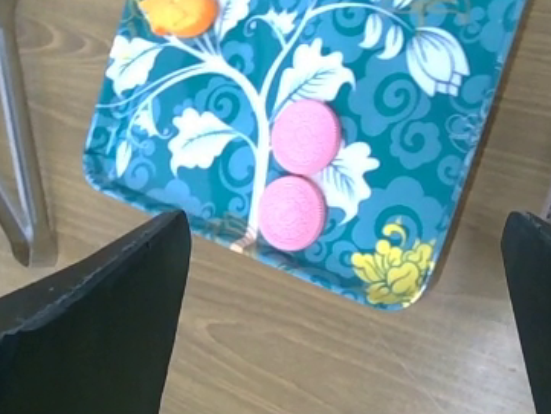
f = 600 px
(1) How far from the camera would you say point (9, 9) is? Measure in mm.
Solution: about 524 mm
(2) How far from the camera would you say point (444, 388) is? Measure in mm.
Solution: about 306 mm
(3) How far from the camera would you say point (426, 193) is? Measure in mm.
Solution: about 321 mm
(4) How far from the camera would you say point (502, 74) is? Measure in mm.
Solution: about 312 mm
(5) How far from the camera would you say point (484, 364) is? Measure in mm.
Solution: about 298 mm
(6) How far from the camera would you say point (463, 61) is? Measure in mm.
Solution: about 321 mm
